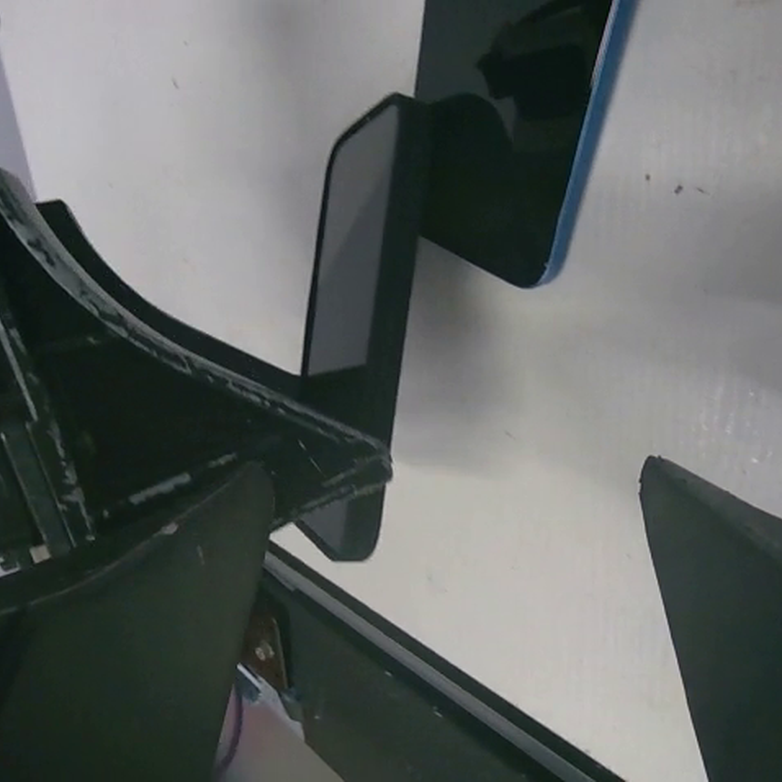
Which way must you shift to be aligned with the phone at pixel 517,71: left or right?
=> right
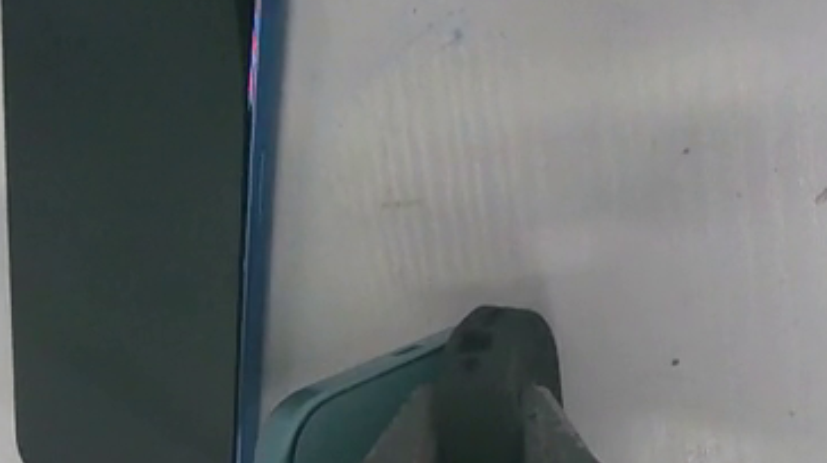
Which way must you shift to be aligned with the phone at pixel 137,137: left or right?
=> left
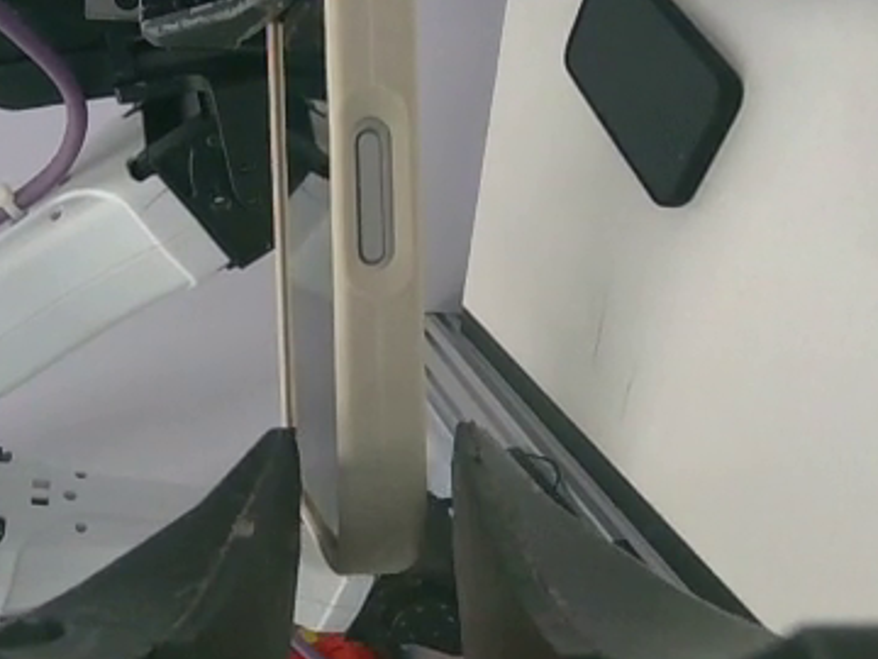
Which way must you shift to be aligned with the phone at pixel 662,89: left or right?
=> right
